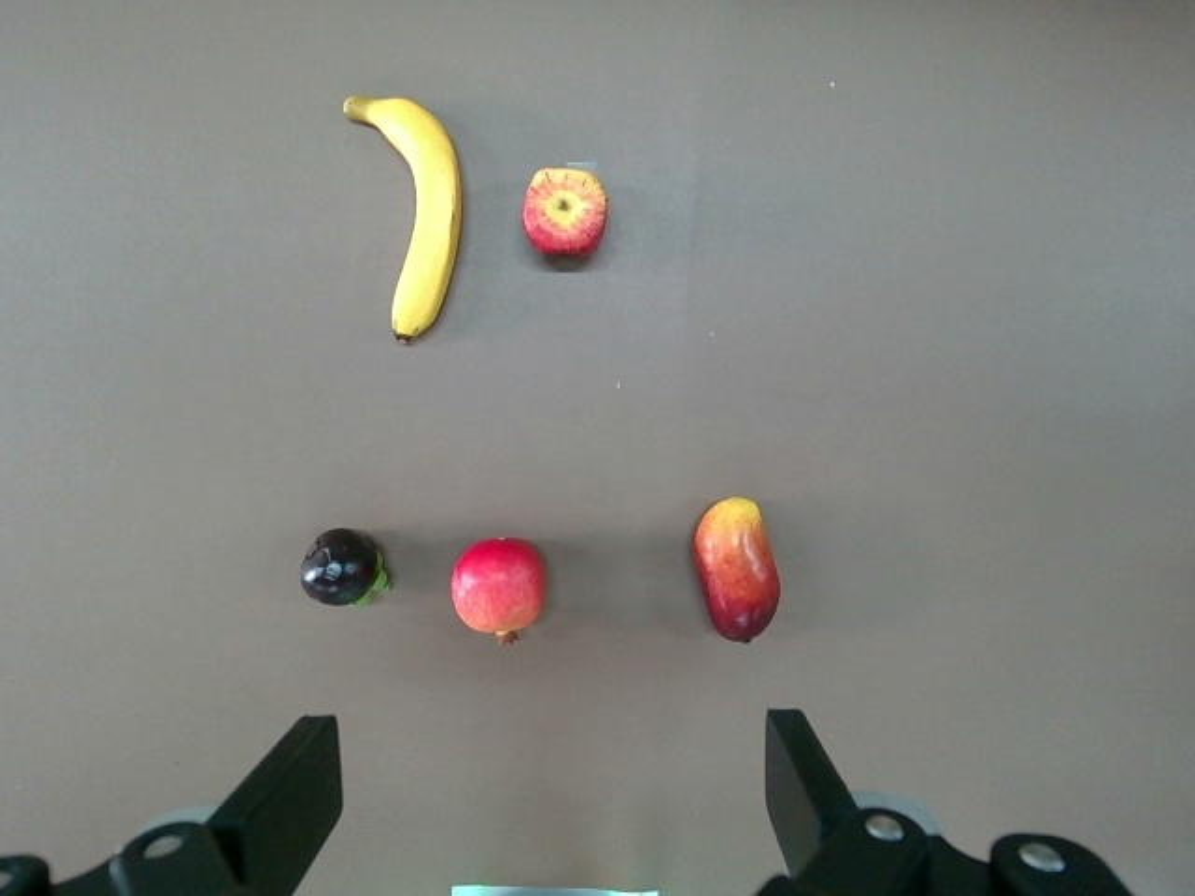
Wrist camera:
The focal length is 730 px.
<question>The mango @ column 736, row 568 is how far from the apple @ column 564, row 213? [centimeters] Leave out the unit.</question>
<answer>30.6</answer>
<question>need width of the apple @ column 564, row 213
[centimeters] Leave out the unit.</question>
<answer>6.4</answer>
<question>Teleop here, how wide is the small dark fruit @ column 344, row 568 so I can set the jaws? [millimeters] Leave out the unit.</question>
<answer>65</answer>
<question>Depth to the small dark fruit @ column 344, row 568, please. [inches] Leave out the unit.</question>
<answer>22.6</answer>
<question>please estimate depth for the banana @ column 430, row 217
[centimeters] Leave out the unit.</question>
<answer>55.3</answer>
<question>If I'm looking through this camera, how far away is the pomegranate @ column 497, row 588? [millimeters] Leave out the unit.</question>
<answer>567</answer>
